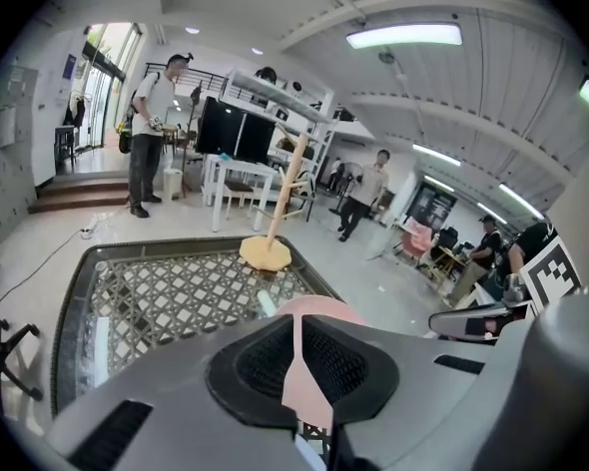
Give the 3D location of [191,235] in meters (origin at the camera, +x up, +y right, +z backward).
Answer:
(0.002, -1.033, -1.348)

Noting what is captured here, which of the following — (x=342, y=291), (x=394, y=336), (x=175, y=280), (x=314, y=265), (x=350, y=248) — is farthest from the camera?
(x=350, y=248)

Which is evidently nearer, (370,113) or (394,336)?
(394,336)

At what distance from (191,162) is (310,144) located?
268.9 cm

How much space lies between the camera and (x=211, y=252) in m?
0.38

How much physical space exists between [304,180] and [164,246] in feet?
7.18

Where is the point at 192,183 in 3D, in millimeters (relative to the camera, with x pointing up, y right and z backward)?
(939, -1808, -2326)

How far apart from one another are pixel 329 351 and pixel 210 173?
2316 millimetres

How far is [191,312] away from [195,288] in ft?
0.19

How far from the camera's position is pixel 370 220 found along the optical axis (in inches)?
199.85

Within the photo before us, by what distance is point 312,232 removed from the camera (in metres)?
2.40

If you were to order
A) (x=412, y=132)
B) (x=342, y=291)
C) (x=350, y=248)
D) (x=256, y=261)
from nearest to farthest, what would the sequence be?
(x=256, y=261)
(x=342, y=291)
(x=350, y=248)
(x=412, y=132)

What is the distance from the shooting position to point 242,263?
0.39 meters

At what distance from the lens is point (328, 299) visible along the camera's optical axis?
32.2 cm

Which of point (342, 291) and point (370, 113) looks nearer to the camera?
point (342, 291)

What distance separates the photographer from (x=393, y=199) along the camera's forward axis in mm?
4706

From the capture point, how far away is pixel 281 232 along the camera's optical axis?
2.04 m

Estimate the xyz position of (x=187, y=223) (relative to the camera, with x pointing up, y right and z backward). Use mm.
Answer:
(147, -1196, -1488)

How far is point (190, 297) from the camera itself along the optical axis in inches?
10.10

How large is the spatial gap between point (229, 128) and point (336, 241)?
2079mm

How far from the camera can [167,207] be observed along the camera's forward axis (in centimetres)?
159.6

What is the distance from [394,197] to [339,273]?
462.1 cm
